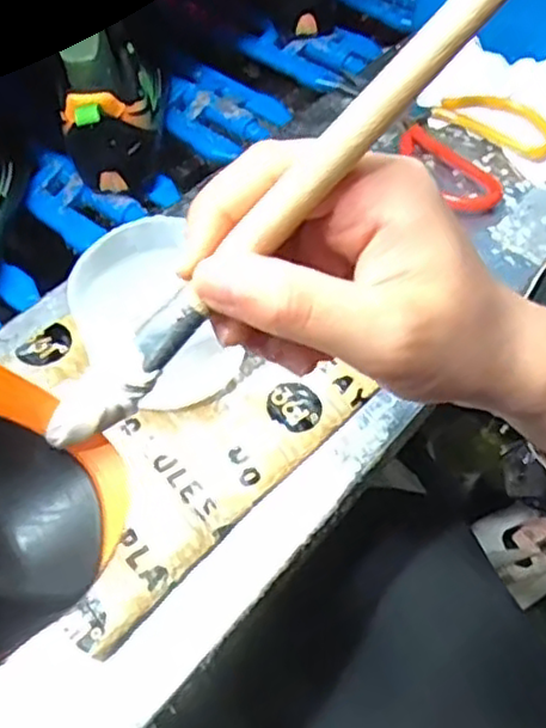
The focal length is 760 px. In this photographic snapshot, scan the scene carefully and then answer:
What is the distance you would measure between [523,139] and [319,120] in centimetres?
16.9

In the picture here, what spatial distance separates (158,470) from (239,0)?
0.56 m

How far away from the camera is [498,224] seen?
1.826ft

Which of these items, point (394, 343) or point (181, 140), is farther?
point (181, 140)

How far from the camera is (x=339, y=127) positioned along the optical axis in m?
0.19

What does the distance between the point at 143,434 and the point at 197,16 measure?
0.56 m

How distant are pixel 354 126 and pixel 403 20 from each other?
26.44 inches

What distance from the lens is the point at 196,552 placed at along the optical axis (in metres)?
0.40

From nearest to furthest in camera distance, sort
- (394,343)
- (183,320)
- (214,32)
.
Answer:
(394,343) → (183,320) → (214,32)

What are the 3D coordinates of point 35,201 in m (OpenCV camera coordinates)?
(-0.190, -0.130, 0.610)

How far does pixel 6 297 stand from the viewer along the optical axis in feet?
1.80

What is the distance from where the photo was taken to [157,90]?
632 mm

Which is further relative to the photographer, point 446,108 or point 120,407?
point 446,108

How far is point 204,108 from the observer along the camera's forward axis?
0.68m

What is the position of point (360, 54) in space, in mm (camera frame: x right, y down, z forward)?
(88, -311, 746)

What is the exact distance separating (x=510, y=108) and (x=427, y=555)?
367 millimetres

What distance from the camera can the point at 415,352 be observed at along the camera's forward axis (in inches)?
7.69

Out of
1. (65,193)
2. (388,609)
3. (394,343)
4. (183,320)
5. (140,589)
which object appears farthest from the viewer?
(65,193)

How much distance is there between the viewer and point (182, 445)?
0.44 metres

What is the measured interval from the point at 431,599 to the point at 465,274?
366 mm

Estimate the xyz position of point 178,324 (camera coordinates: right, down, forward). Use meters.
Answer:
(-0.026, -0.011, 0.215)

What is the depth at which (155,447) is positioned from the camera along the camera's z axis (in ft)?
1.43

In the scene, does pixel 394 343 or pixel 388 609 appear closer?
pixel 394 343
